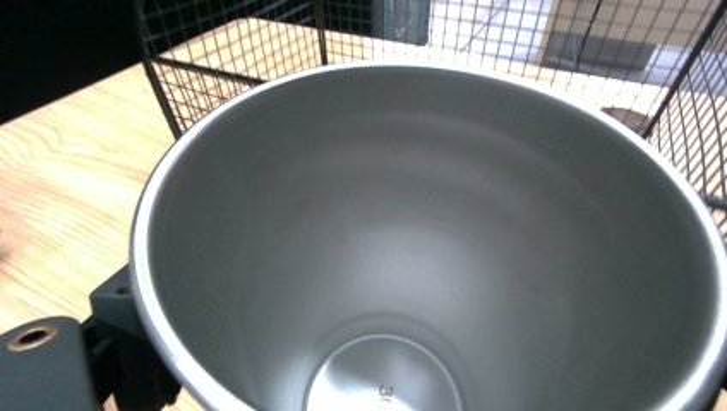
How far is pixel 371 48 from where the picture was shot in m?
0.48

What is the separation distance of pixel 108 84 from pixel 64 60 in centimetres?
71.4

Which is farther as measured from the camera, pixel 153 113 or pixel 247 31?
pixel 247 31

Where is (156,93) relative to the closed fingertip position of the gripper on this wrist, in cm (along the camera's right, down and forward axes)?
(-15.5, -8.6, 15.0)

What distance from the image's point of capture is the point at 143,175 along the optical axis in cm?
31.4

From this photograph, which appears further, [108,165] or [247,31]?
[247,31]

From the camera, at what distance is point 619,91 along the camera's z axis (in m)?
0.38

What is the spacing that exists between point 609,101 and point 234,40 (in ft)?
1.60

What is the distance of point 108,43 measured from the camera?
1.02 metres

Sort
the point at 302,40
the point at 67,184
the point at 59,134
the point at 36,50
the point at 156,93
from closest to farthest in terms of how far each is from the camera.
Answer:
the point at 156,93 → the point at 67,184 → the point at 59,134 → the point at 302,40 → the point at 36,50

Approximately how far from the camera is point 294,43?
51.6cm

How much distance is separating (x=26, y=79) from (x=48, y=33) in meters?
0.12

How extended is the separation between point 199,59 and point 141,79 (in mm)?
80

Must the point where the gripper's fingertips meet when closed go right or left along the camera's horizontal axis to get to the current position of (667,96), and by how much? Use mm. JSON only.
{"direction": "right", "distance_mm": 233}

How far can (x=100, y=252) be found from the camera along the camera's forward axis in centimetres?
25.5

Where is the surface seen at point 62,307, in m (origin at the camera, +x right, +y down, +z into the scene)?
(-0.182, 0.062, 0.224)

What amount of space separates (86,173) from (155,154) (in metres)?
0.06

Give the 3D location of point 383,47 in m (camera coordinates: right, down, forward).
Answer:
(0.026, -0.200, 0.469)

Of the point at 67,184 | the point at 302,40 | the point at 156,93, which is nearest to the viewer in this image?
the point at 156,93

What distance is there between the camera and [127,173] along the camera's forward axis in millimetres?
317

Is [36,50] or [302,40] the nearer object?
[302,40]

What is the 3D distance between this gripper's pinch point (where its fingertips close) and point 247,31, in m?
0.56

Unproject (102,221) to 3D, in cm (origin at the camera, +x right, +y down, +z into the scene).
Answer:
(-19.5, 1.2, 27.6)

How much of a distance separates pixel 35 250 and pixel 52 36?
0.95 metres

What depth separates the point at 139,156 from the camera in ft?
1.10

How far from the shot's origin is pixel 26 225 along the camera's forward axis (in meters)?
0.28
